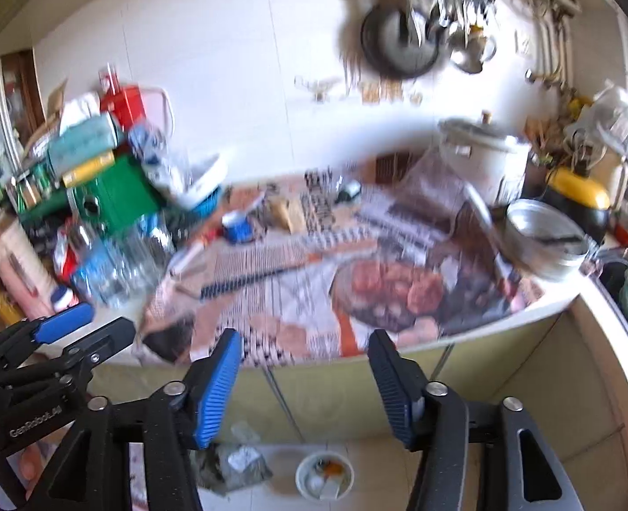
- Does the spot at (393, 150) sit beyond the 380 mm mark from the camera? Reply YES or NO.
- YES
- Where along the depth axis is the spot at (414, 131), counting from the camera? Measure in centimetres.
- roughly 70.0 cm
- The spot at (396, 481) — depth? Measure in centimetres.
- roughly 67.3 cm
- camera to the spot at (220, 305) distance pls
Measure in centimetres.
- roughly 42.9 cm
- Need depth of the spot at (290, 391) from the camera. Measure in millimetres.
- roughly 477 mm
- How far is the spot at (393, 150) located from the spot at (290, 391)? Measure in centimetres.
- roughly 68.1 cm
